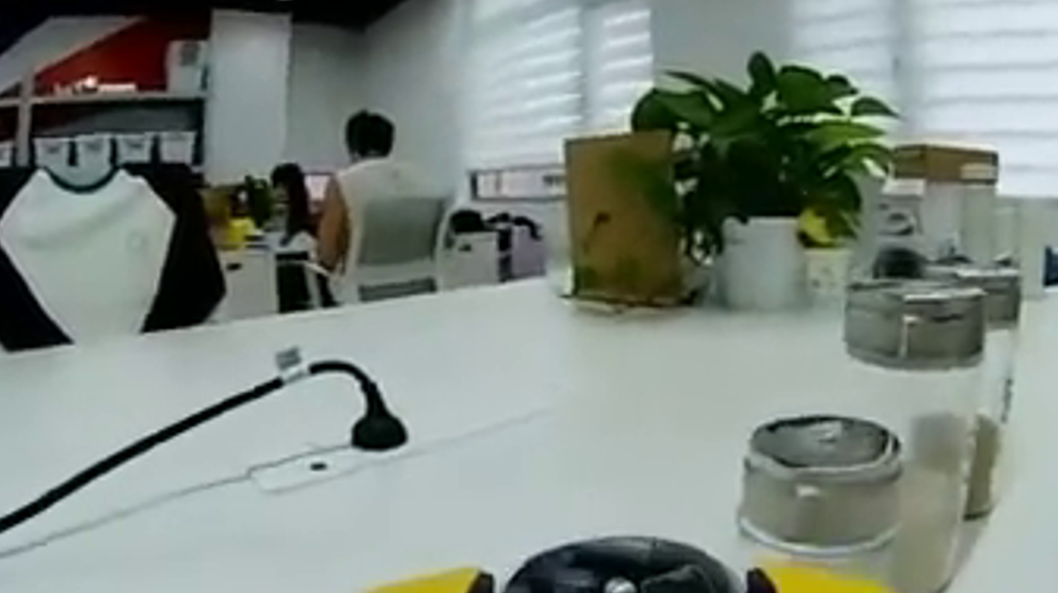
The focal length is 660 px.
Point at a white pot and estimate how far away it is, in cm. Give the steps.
Pixel: (764, 246)
Opposite edges: (720, 263), (802, 263)
Size in pixels = 802 - 720 = 82 px
Physical size ≈ 11.3 cm
Distance = focal length · physical size / size in pixels = 660 · 11.3 / 82 = 91.0 cm
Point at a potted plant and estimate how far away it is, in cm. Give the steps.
Pixel: (777, 149)
Opposite edges: (680, 211), (876, 125)
Size in pixels = √((876 - 680)² + (211 - 125)²) = 214 px
Physical size ≈ 29.3 cm
Distance = focal length · physical size / size in pixels = 660 · 29.3 / 214 = 90.4 cm
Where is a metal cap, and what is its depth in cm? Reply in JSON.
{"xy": [902, 324], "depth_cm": 21.0}
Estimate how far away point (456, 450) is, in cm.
39.3
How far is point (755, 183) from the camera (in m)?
0.882
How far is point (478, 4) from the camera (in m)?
4.065
